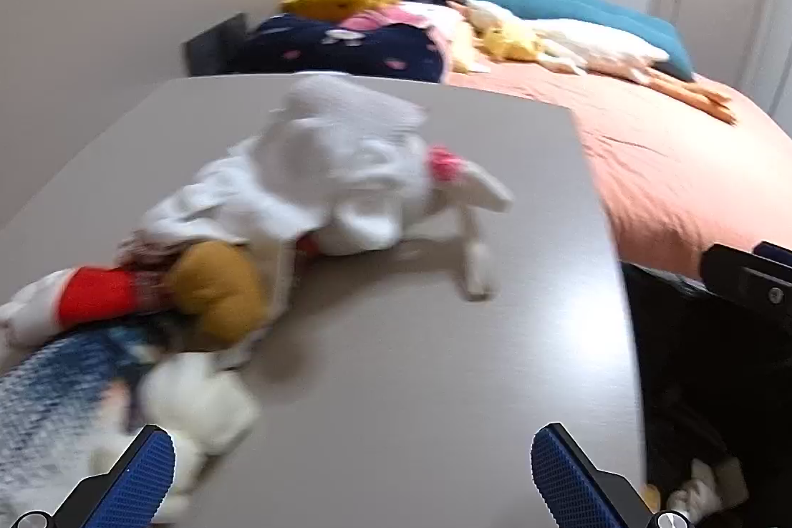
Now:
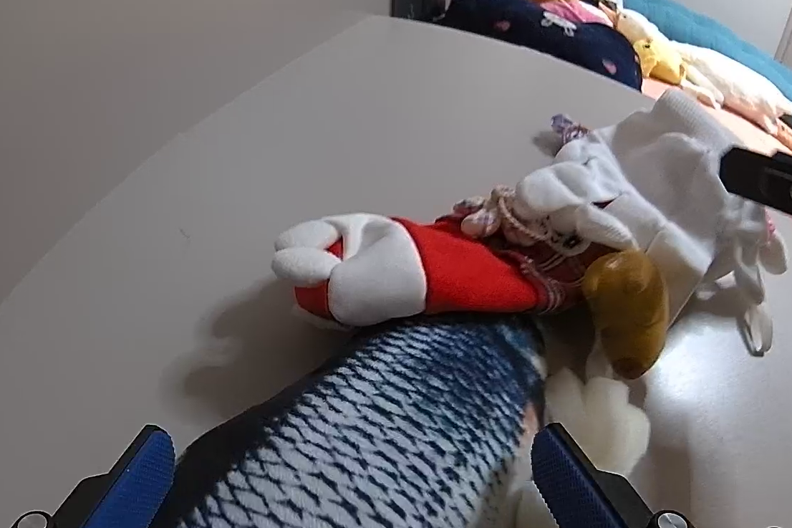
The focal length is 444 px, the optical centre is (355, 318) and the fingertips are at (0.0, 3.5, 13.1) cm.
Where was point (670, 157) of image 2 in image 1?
[286, 144]
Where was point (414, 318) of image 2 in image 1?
[57, 335]
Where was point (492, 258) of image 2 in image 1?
[116, 281]
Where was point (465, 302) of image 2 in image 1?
[81, 317]
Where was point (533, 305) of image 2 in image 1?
[133, 308]
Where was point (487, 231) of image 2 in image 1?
[126, 261]
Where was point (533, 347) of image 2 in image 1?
[144, 339]
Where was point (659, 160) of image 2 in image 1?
[280, 150]
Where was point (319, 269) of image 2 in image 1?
[4, 315]
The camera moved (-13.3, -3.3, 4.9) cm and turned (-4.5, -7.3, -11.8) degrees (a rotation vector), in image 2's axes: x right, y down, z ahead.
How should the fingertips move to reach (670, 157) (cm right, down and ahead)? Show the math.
Match in image 1: (286, 144)
Lens distortion: too large to triangulate
Depth by eye: about 15.6 cm
Right of the camera: about 14.6 cm
Down from the camera: about -7.4 cm
From the fingertips = (right, down, depth) - fingertips = (14.6, -7.4, 15.6) - (0.0, 3.5, 13.1) = (14.6, -10.9, 2.5) cm
Would the fingertips close on that exact spot? no
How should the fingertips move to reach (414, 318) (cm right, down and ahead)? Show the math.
Match in image 1: (57, 335)
Lens distortion: too large to triangulate
Depth by eye: about 13.9 cm
Right of the camera = (x - centre x) * depth / focal length = (414 - 355) * 13.9 / 444 = 1.8 cm
Down from the camera = (y - centre y) * depth / focal length = (318 - 318) * 13.9 / 444 = 0.0 cm
From the fingertips = (right, down, depth) - fingertips = (1.8, 0.0, 13.9) - (0.0, 3.5, 13.1) = (1.8, -3.5, 0.8) cm
Would the fingertips close on that exact spot? no
